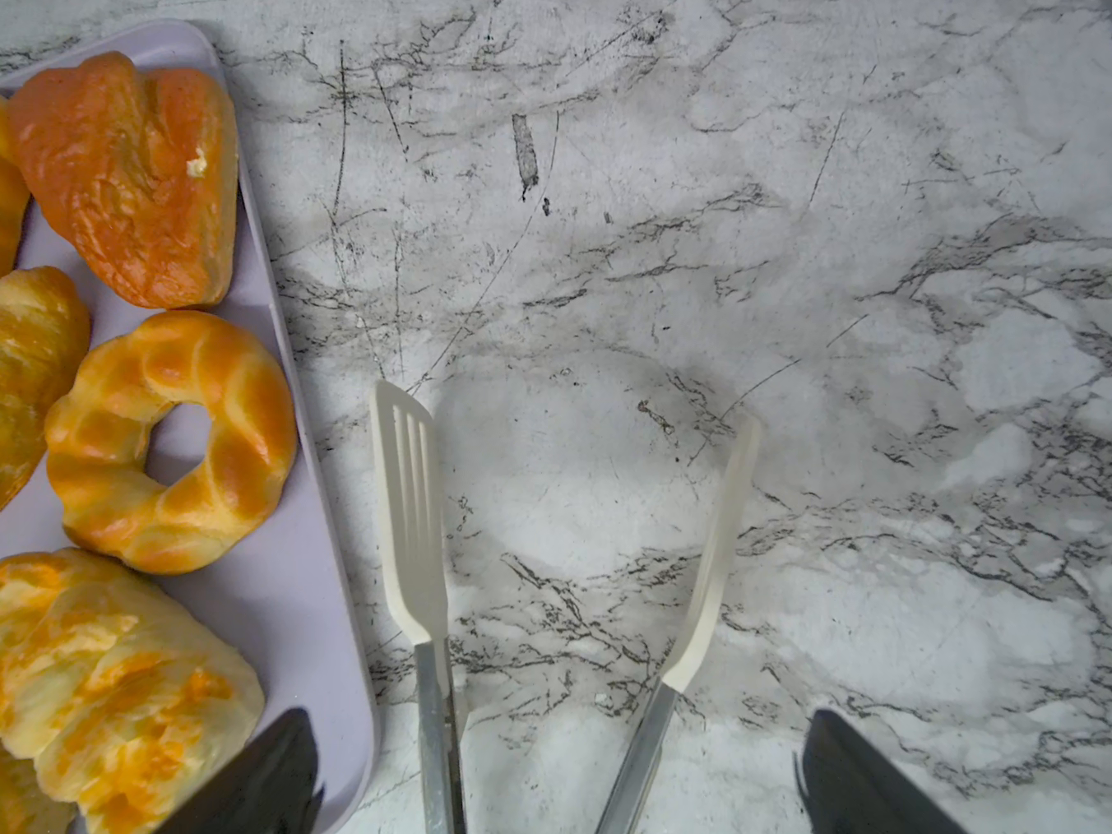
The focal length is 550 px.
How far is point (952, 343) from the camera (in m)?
0.239
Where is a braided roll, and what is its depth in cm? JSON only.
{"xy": [189, 358], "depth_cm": 23.4}
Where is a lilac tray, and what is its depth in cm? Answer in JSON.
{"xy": [271, 601], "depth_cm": 23.3}
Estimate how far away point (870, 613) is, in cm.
21.8
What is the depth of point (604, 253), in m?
0.260
